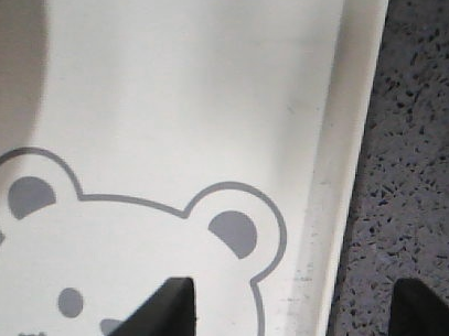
Estimate the distance from the fingertips to the tray at pixel <177, 83>. Answer in cm. A rough figure will do. Answer in JSON. -> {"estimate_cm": 10}
